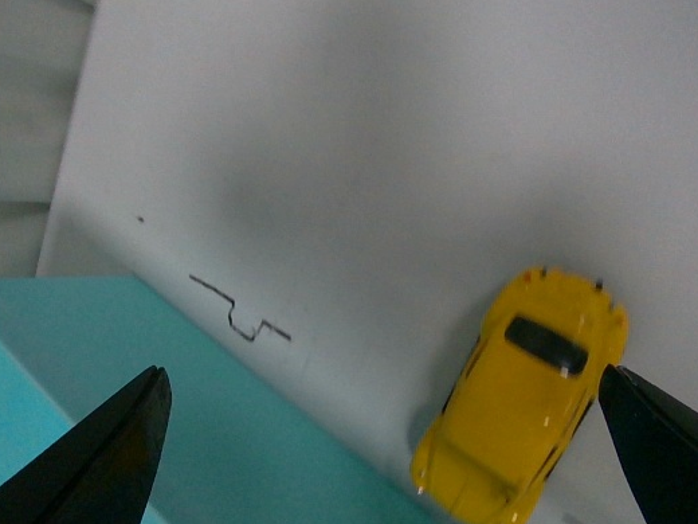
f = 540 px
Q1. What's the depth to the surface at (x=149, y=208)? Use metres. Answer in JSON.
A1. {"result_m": 0.304}

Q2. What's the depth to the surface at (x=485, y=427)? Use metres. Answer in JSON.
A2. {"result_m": 0.186}

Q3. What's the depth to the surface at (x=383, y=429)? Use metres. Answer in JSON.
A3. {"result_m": 0.250}

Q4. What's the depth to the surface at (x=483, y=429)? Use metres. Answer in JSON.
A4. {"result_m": 0.186}

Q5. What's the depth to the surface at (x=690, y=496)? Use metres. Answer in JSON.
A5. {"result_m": 0.081}

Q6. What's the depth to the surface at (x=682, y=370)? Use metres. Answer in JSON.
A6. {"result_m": 0.193}

